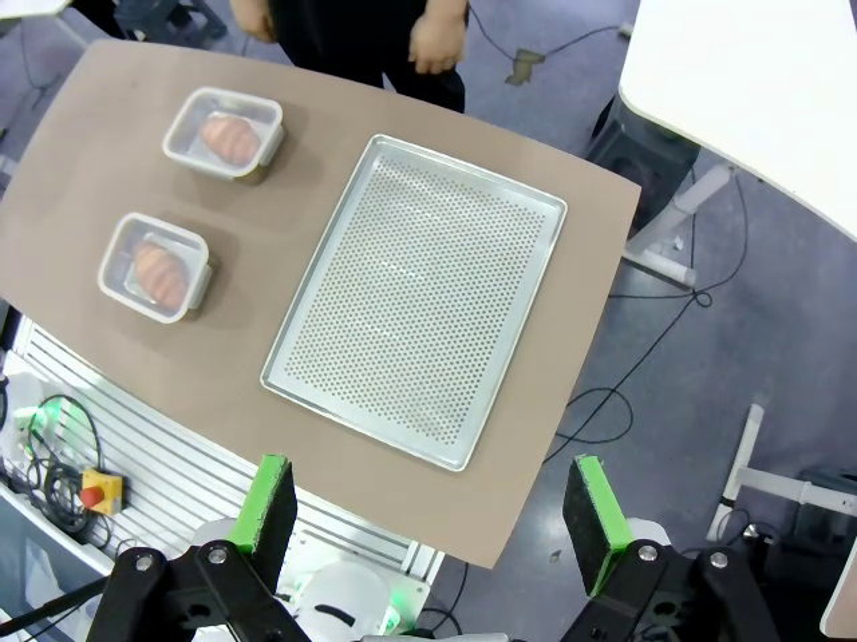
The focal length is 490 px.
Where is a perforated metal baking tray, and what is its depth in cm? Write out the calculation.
Location: (397, 340)
Endpoints: (359, 431), (470, 165)
Span in pixels = sqrt((470 - 359)^2 + (431 - 165)^2) = 288 px
Physical span ≈ 40.8 cm
Distance from the camera = focal length * physical span / span in pixels = 490 * 40.8 / 288 = 69.4 cm
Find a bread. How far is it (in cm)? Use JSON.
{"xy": [230, 137], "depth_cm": 71.3}
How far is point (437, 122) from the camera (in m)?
0.697
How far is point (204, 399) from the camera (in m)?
0.661
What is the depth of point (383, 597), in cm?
70.3
